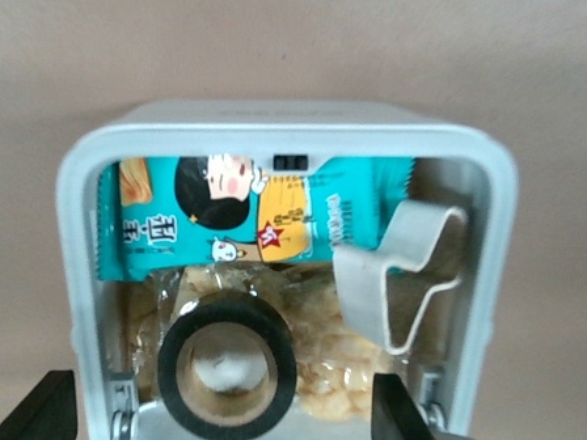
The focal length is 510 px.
Operator: How long would a straight line from the spot at [558, 143] to the spot at [11, 244] be? I need it in m.
Robot: 0.316
Operator: How long would a straight line from the spot at [119, 190] to the spot at [9, 295] be? I need it in m.
Robot: 0.170
Operator: How long would a straight line from the spot at [543, 18] to the spot at [278, 140] be? I need it in m.
Robot: 0.194
Operator: Camera-wise, the spot at [9, 295] or the spot at [119, 190], which is closer?
Robot: spot at [119, 190]
Operator: From the camera, how far is the spot at [11, 244]? I need it in m.
Robot: 0.280
Operator: camera to the spot at [206, 39] distance pls
I need it in m.
Robot: 0.254
Operator: Of the spot at [278, 140] and the spot at [558, 143], is the latter farther from the camera? Answer yes or no.
Robot: yes
Operator: Estimate the distance from the camera to the spot at [543, 18]. I need it in m.
Robot: 0.269
